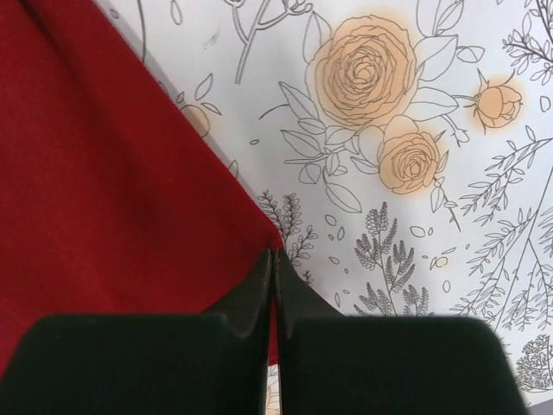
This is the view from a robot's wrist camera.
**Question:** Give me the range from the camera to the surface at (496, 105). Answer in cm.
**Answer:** Approx. 13.3 cm.

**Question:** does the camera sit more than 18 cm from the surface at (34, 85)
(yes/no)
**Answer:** No.

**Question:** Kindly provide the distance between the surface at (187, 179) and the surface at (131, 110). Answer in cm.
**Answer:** Approx. 3.1 cm.

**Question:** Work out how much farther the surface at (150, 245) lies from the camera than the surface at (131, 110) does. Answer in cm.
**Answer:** Approx. 2.3 cm.

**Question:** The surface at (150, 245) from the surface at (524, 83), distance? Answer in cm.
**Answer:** Approx. 16.2 cm.

